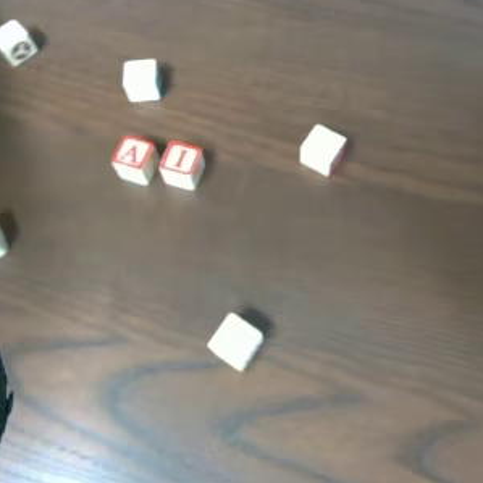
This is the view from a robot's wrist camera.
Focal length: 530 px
### Is the pixel column number of the block at (136, 151) lower than that of the image's centre column?
Yes.

### If a hand at the photo's centre retreats from the block at (136, 151), does it go right or left?
Right.

